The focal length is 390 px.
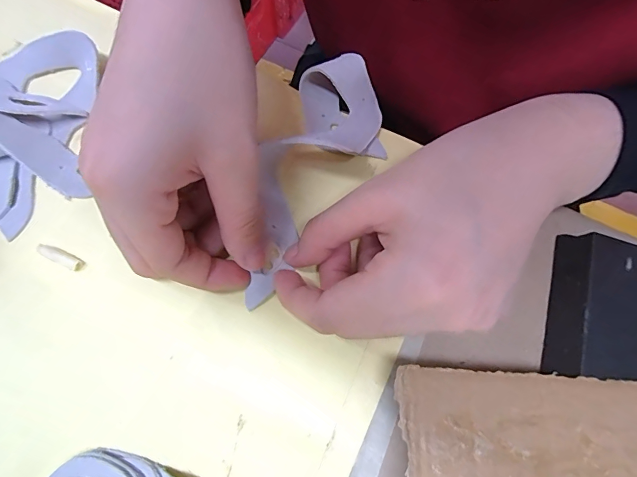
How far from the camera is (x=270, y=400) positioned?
0.570 feet

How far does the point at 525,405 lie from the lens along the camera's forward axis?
0.502 ft

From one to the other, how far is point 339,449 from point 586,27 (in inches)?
9.22

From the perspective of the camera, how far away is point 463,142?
0.157m

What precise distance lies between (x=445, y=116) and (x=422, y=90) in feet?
0.082

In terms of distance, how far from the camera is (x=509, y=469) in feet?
0.474

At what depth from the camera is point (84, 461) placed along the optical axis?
6.09 inches

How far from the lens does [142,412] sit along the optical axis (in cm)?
17.4

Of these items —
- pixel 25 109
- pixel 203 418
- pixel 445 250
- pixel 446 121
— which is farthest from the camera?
pixel 446 121

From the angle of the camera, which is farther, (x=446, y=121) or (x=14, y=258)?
(x=446, y=121)

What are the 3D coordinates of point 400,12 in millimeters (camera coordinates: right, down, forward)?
(52, -141, 246)

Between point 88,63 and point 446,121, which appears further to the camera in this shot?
point 446,121

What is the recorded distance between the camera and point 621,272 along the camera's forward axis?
17.9 centimetres

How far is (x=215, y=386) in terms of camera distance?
174 mm

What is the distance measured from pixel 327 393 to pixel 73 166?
17.7 cm

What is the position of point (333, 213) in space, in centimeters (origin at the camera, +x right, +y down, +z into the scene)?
(0.7, -1.1, 17.3)

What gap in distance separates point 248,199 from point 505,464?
0.142 m

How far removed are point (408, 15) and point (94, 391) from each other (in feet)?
0.884

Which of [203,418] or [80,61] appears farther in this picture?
[80,61]

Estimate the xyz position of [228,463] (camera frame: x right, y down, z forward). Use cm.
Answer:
(-3.7, 9.3, 16.2)

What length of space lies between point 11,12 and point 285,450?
0.979 feet

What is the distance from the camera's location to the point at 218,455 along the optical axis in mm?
163

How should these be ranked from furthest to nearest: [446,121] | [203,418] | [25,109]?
1. [446,121]
2. [25,109]
3. [203,418]
